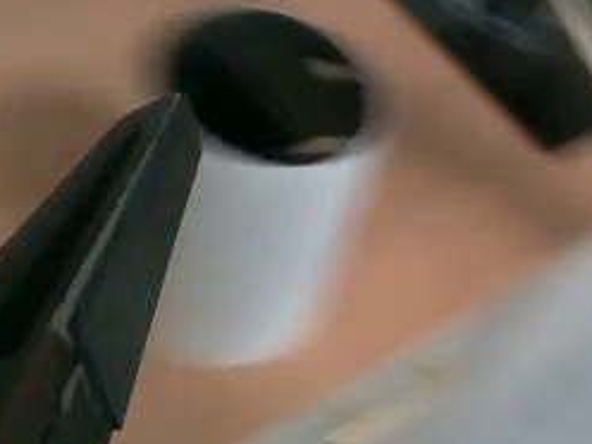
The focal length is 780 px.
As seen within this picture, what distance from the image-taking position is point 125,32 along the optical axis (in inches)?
29.46

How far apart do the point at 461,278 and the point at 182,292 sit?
0.287m

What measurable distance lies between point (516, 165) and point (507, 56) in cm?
18.6

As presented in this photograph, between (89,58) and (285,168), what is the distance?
0.361m

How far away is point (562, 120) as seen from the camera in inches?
33.74

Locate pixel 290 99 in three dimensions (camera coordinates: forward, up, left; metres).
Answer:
(0.446, 0.070, 0.002)

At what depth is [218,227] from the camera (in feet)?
1.457

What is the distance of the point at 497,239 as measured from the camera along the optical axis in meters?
0.723

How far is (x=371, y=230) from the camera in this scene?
67.8cm

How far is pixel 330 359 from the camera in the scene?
59.6 cm

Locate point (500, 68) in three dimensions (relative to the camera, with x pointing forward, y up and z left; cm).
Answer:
(88.8, 18.2, -24.2)

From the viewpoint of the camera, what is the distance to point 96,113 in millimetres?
671

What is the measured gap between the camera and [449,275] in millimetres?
678

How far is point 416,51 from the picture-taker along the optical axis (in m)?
0.859

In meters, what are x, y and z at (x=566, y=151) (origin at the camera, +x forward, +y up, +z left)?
(0.834, 0.078, -0.304)
